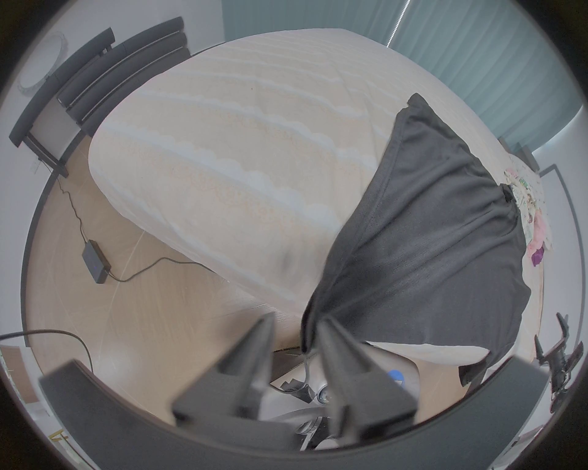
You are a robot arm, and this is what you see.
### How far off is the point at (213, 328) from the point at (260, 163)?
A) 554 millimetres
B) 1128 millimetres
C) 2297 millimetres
A) 554 millimetres

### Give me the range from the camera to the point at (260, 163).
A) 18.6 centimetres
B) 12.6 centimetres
B) 12.6 centimetres

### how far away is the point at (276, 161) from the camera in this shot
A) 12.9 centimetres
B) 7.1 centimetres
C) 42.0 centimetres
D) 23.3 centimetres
A) 12.9 centimetres

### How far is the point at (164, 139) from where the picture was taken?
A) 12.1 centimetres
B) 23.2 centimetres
A) 12.1 centimetres

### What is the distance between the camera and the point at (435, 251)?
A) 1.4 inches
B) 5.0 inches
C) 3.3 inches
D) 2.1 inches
B) 5.0 inches

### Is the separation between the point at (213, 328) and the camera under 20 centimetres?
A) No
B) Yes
A) No

